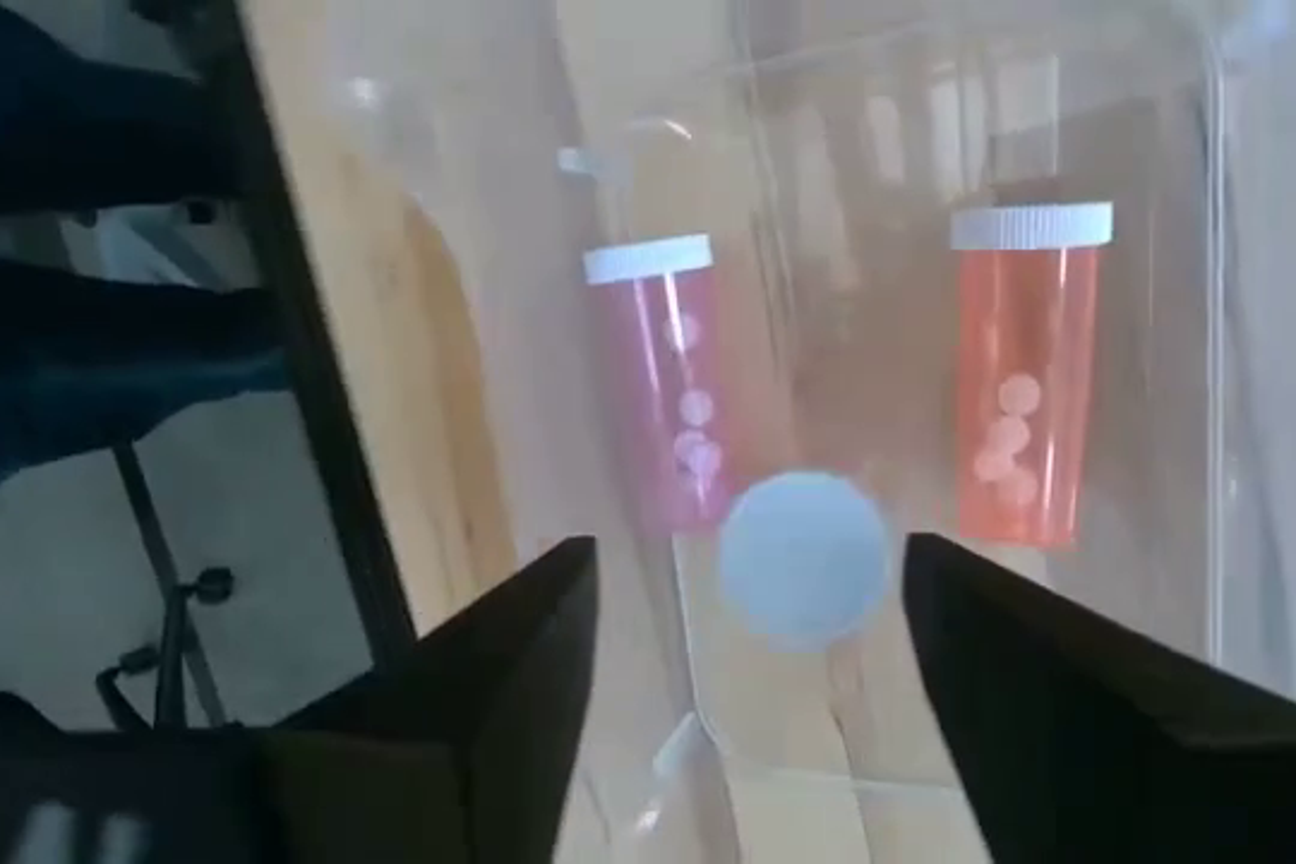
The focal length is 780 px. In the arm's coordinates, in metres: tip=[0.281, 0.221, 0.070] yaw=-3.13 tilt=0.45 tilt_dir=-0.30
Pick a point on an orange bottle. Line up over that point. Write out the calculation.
Orange bottle: at (1028, 382)
Where the gripper would land: (873, 448)
Offset right in the image ~ 0.030 m
Offset up in the image ~ 0.017 m
Image right, in the arm's axes = (cos(yaw), sin(yaw)) = (cos(-3.13), sin(-3.13)) = (-1.000, -0.012)
Image up, in the arm's axes = (-sin(yaw), cos(yaw)) = (0.012, -1.000)
Move = offset right * image right + offset up * image up = 0.030 * (-1.000, -0.012) + 0.017 * (0.012, -1.000) = (-0.030, -0.017) m
Goal = tip + move = (0.281, 0.221) + (-0.030, -0.017) = (0.251, 0.204) m
Distance to move = sqrt((-0.030)**2 + (-0.017)**2) = 0.034 m
Already lined up (within 0.02 m)? 0.034 >= 0.02, so no
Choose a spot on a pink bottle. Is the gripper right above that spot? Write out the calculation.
Pink bottle: at (673, 382)
Where the gripper would land: (873, 448)
Offset right in the image ~ -0.049 m
Offset up in the image ~ 0.013 m
Image right, in the arm's axes = (cos(yaw), sin(yaw)) = (cos(-3.13), sin(-3.13)) = (-1.000, -0.012)
Image up, in the arm's axes = (-sin(yaw), cos(yaw)) = (0.012, -1.000)
Move = offset right * image right + offset up * image up = -0.049 * (-1.000, -0.012) + 0.013 * (0.012, -1.000) = (0.049, -0.012) m
Goal = tip + move = (0.281, 0.221) + (0.049, -0.012) = (0.330, 0.209) m
Distance to move = sqrt(0.049**2 + (-0.012)**2) = 0.050 m
Lined up (within 0.02 m)? 0.050 >= 0.02, so no
